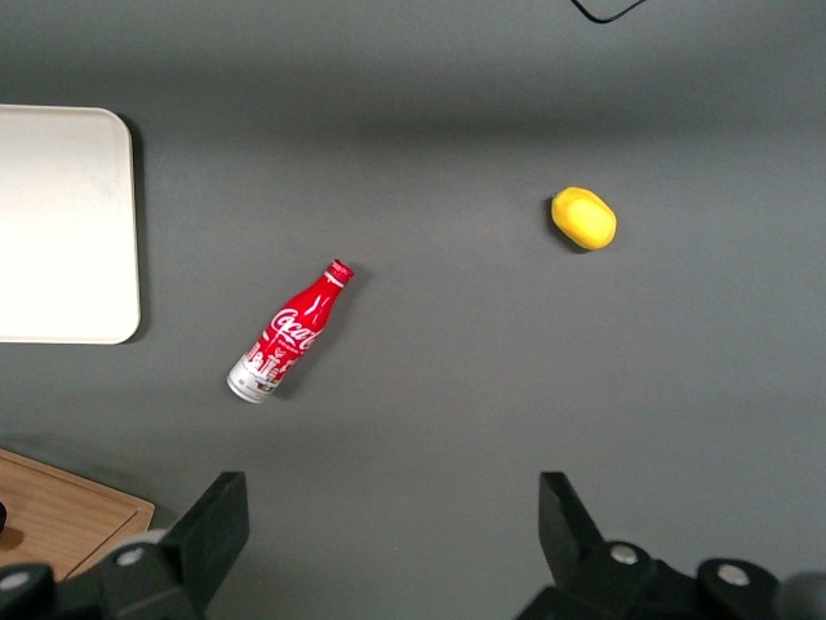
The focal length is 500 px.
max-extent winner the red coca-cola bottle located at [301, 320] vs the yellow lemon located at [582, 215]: the red coca-cola bottle
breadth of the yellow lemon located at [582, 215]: 5.4cm
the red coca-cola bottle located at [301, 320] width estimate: 5.0cm
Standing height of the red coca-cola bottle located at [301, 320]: 5.0cm
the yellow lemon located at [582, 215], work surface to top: 4.5cm
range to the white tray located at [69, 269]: 57.5cm
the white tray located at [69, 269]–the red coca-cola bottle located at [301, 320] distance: 28.7cm
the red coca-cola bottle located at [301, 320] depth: 54.6cm
